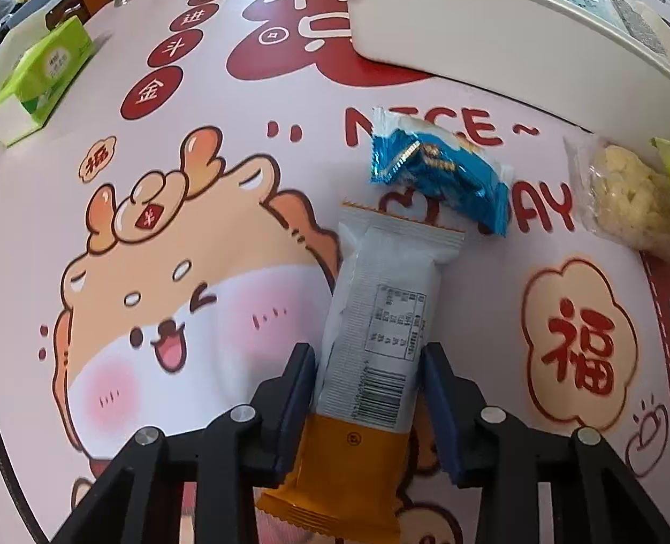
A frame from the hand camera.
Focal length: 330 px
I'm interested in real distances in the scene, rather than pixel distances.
Report the point-to-point distance between point (446,291) and point (512,27).
15.2 cm.

Looking at this photo, would you say the blue packet located at (440,175) is nearer to the camera than the cartoon-printed table located at (205,132)?
Yes.

I'd like the distance from the camera to point (446,291).
13.7 cm.

Between point (295,505) and point (512,27), which is nearer the lens?
Point (295,505).

Is the grey-and-orange snack bar wrapper located at (371,336) at less than 20 cm from the camera?
Yes.

Estimate how far the blue packet located at (440,175) lies from the cartoon-printed table located at (205,132) in the physical scene.
13.9 cm.

Can you tell how far point (301,196) is from the camera?
15.6 cm.

Looking at this photo, what's the depth of point (577,156)?
16.1 cm.

